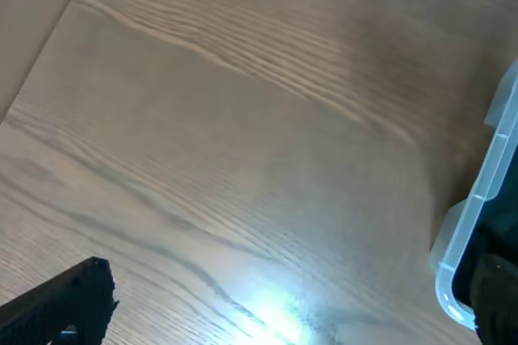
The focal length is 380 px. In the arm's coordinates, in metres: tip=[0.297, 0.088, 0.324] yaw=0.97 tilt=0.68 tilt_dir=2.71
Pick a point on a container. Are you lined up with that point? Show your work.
Container: pixel (496, 160)
Going straight down, the gripper lands at: (323, 235)
Error right in the image ≈ 0.139 m
Error up in the image ≈ 0.061 m
Image right, in the arm's axes = (cos(yaw), sin(yaw)) = (cos(0.97), sin(0.97)) = (0.565, 0.825)
Image up, in the arm's axes = (-sin(yaw), cos(yaw)) = (-0.825, 0.565)
Move = error right × image right + error up × image up = 0.139 × (0.565, 0.825) + 0.061 × (-0.825, 0.565) = (0.028, 0.149) m
Target = tip + move = (0.297, 0.088) + (0.028, 0.149) = (0.325, 0.237) m
Length of the move = √(0.028² + 0.149²) = 0.152 m
Lined up (within 0.02 m)? 0.152 ≥ 0.02, so no
